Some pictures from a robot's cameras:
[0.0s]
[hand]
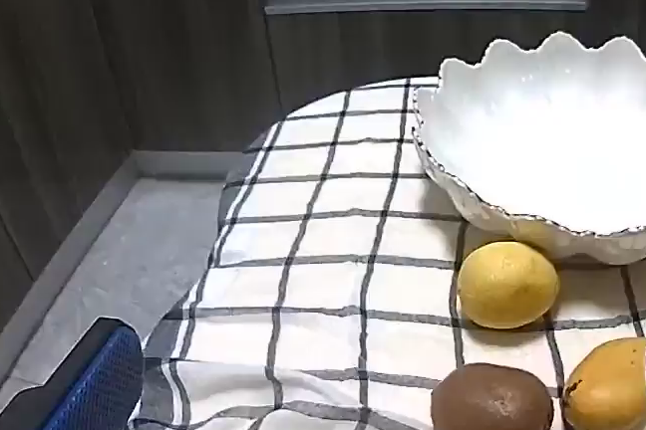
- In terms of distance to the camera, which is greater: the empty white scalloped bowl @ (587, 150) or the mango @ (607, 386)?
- The empty white scalloped bowl, by depth.
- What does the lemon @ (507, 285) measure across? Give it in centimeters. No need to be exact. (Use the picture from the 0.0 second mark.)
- About 6 cm.
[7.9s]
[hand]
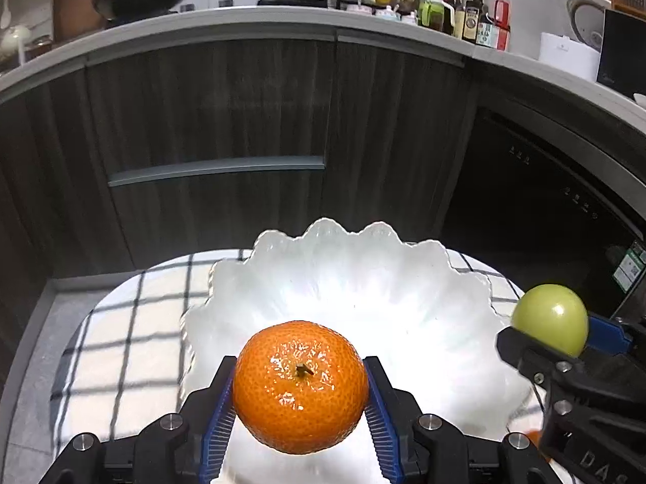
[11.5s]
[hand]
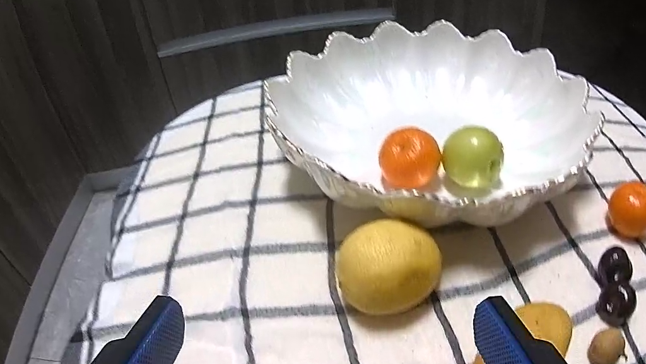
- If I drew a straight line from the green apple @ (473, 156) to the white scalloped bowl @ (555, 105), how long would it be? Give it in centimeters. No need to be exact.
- Just about 13 cm.
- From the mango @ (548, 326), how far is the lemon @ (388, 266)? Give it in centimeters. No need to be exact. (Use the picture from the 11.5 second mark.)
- Best guess: 9 cm.
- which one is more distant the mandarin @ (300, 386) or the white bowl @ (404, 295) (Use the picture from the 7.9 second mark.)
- My answer is the white bowl.
